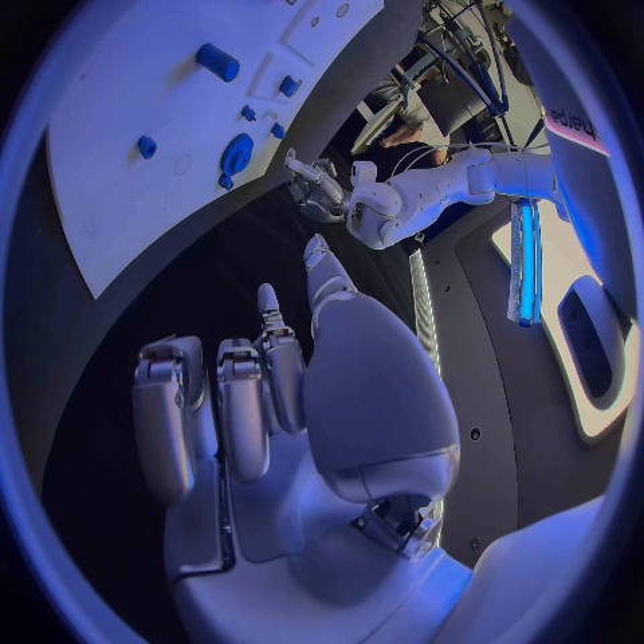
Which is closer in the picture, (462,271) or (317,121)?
(317,121)

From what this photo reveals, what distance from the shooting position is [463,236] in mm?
2029

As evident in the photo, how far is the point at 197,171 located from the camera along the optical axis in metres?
0.177

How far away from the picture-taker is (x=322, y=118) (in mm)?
374

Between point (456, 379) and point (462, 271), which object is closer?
point (456, 379)

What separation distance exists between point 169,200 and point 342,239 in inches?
49.42

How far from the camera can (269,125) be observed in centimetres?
23.1

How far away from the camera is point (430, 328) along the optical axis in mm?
1824

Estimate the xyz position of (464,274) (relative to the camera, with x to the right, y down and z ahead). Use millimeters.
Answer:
(1789, -463, 1738)

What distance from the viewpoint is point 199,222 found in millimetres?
298

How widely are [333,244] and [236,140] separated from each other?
1.030 meters

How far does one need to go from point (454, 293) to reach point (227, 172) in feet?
7.629

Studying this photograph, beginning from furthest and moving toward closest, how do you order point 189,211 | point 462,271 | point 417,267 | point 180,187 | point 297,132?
1. point 417,267
2. point 462,271
3. point 297,132
4. point 189,211
5. point 180,187

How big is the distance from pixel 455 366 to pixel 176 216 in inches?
75.16

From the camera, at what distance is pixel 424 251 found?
105.48 inches

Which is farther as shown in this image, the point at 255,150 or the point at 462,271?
the point at 462,271

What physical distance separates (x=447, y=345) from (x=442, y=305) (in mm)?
492

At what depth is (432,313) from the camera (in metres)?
1.901

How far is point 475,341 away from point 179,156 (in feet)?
6.564

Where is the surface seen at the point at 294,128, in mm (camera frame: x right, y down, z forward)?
(-51, -352, 320)

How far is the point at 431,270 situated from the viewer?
90.55 inches

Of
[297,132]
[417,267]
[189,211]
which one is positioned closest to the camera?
[189,211]

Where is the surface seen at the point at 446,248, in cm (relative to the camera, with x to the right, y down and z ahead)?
(194.4, -88.3, 224.4)
